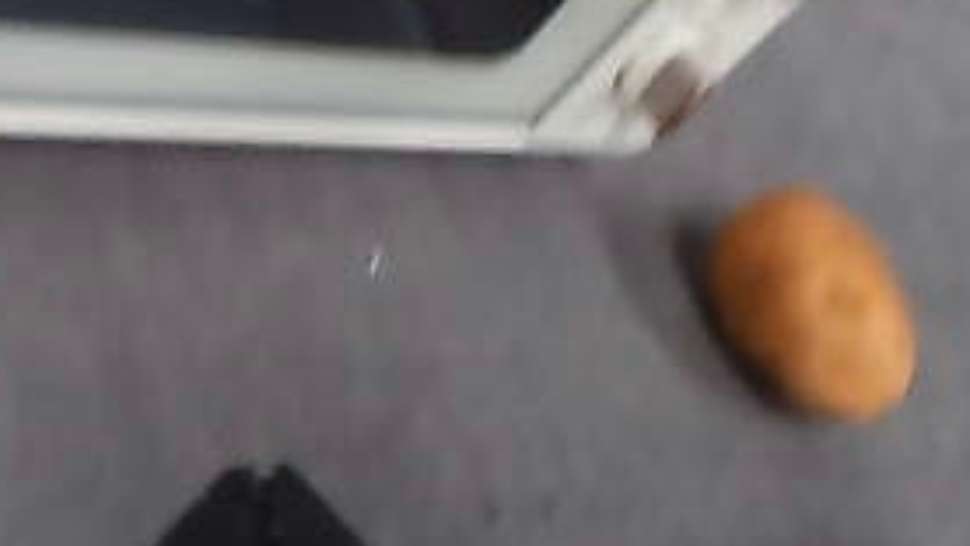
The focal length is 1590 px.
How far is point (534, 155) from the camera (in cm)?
63.5
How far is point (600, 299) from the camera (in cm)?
60.3
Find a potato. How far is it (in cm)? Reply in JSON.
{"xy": [810, 306], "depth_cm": 58.7}
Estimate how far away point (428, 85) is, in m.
0.55
